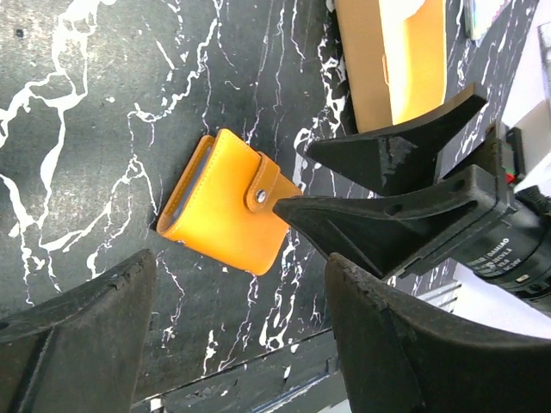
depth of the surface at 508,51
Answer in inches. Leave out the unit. 24.4
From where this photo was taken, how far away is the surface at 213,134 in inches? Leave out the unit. 9.7
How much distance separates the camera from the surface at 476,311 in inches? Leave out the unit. 29.9
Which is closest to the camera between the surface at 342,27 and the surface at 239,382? surface at 342,27
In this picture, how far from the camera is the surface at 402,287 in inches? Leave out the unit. 22.5
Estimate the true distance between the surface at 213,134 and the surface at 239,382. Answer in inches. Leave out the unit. 9.2
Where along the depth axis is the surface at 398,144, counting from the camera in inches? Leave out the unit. 10.5
